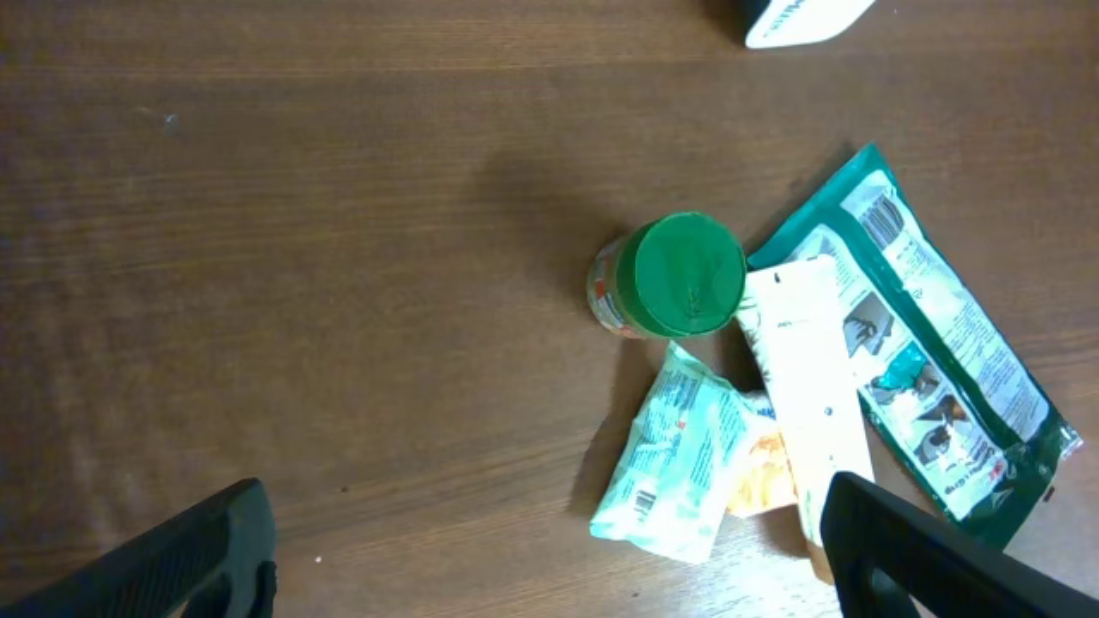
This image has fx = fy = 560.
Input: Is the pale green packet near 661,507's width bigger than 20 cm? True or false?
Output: False
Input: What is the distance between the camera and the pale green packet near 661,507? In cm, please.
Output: About 34.1 cm
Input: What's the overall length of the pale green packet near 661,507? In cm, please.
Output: About 11.7 cm
